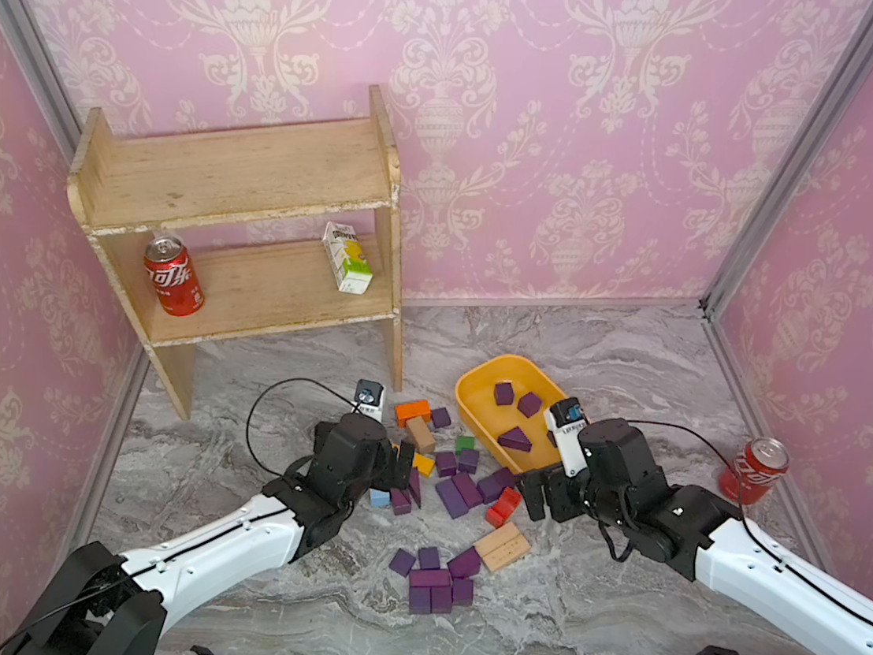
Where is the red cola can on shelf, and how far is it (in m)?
(169, 268), 0.839 m
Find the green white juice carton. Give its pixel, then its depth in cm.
(347, 256), 92.5 cm
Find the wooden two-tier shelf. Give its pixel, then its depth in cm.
(250, 289), 95.9 cm
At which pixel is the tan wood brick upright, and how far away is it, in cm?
(423, 437), 100.0 cm
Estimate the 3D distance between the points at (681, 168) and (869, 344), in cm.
40.2
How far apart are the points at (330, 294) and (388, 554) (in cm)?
41.7
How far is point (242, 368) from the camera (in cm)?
112.6
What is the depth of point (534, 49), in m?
0.865
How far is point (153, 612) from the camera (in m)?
0.433
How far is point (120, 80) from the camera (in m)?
0.904
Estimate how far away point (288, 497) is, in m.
0.626
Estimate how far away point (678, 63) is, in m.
0.879
